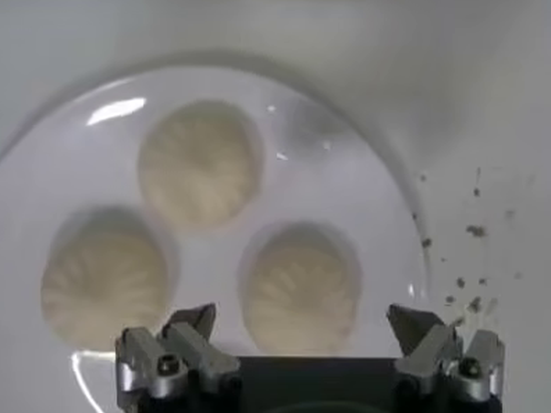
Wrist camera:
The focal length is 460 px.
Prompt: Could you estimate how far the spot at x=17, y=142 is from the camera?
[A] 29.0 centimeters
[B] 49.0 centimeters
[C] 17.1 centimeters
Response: [A]

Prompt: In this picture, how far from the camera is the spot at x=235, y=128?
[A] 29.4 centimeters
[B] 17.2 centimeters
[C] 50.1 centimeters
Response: [A]

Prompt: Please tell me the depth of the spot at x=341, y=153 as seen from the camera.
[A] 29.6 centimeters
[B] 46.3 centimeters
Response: [A]

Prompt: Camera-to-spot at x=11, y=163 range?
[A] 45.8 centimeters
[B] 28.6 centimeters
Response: [B]

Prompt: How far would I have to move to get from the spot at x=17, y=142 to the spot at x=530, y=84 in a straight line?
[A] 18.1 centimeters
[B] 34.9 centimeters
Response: [B]

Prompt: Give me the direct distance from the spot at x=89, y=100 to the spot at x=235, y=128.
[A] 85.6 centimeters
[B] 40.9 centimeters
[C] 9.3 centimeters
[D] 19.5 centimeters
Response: [C]

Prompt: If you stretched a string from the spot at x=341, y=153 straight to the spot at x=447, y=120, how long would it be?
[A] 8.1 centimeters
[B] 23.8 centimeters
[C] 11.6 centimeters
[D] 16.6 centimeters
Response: [A]

